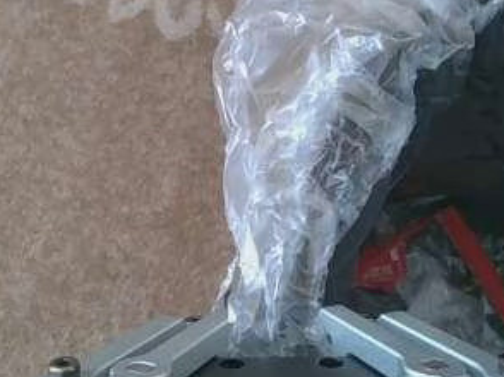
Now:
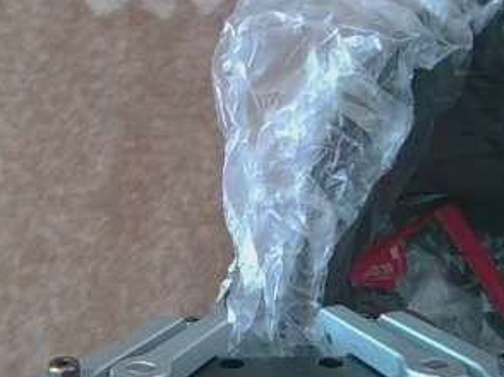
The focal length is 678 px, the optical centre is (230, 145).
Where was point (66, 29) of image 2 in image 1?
[136, 52]
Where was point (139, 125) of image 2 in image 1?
[205, 149]
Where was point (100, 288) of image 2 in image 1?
[161, 309]
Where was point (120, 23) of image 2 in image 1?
[189, 48]
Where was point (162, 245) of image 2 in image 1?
[224, 269]
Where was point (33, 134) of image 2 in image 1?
[101, 152]
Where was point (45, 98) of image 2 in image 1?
[114, 118]
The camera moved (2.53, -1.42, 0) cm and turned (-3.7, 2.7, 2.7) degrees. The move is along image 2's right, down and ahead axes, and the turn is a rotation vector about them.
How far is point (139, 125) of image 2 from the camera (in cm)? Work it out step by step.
Same point in image 1: (205, 149)
Lens distortion: small
Without the rotation = (205, 149) rotated by (3.7, -2.7, -2.7) degrees = (172, 107)
Shift in x = 172 - 139 = 33 px
Pixels from centre = 172 - 230 = -58 px
Depth = (focal length · move right - pixels from centre · move ahead) / shift = (678 · 2.53 - (-58) · 0) / 33 = (1715.34 - 0) / 33 = 1715.34 / 33 = 52.0 cm
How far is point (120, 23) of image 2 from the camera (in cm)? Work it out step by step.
Same point in image 1: (189, 48)
Lens distortion: small
Without the rotation = (189, 48) rotated by (3.7, -2.7, -2.7) degrees = (151, 5)
Shift in x = 151 - 120 = 31 px
Pixels from centre = 151 - 230 = -79 px
Depth = (focal length · move right - pixels from centre · move ahead) / shift = (678 · 2.53 - (-79) · 0) / 31 = (1715.34 - 0) / 31 = 1715.34 / 31 = 55.3 cm
